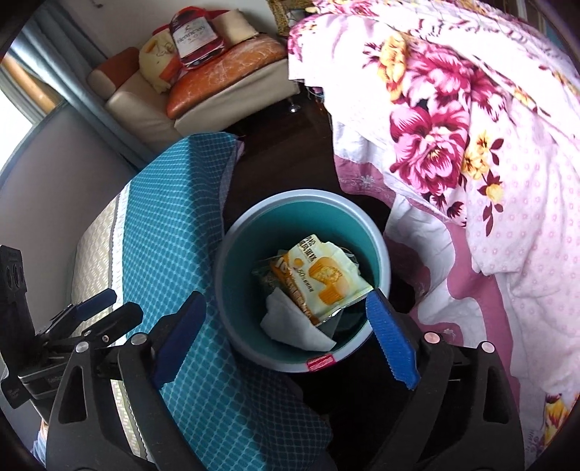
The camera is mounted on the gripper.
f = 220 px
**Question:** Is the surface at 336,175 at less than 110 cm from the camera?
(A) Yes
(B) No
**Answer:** (A)

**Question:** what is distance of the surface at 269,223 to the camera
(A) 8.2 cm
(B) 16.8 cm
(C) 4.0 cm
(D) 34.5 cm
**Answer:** (D)

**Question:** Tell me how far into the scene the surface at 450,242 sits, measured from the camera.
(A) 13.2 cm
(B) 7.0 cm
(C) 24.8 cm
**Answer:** (C)

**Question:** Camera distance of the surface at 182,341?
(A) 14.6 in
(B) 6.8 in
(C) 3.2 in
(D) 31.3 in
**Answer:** (C)

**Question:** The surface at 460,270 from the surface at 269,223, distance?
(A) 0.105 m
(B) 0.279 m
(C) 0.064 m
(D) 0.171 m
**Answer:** (B)

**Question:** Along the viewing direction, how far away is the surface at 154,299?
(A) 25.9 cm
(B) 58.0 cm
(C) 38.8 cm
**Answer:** (A)

